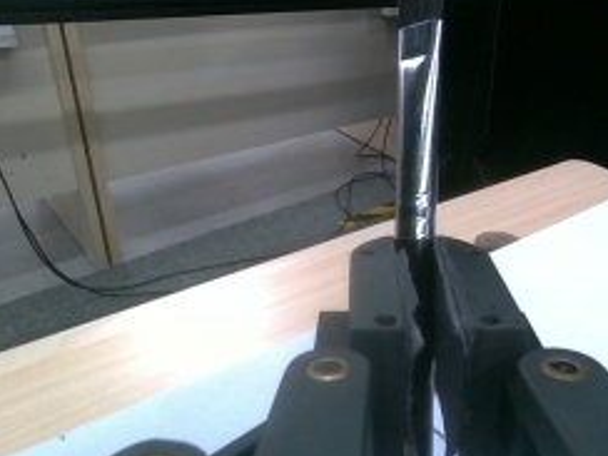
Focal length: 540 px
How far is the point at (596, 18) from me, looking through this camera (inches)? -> About 41.9 inches.
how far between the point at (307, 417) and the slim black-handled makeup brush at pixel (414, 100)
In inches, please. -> About 2.9 inches.
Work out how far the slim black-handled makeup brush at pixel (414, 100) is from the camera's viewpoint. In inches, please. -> About 4.4 inches.
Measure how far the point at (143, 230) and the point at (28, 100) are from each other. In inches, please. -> About 21.2 inches.
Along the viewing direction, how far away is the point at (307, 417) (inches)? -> About 2.4 inches.
